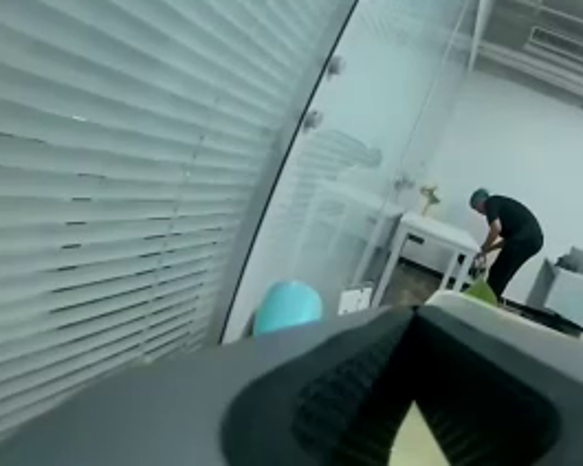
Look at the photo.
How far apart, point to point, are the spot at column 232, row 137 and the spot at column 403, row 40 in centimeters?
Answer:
Just about 61.8cm.
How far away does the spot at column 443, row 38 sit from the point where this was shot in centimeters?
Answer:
114.4cm or so.
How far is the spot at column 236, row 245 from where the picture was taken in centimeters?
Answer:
Roughly 56.3cm.
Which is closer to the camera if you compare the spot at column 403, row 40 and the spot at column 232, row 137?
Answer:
The spot at column 232, row 137.
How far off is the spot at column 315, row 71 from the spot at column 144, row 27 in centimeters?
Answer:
29.3cm or so.
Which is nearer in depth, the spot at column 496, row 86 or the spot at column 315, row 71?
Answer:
The spot at column 315, row 71, by the look of it.
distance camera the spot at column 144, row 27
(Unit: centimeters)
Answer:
Somewhere near 24.3cm.
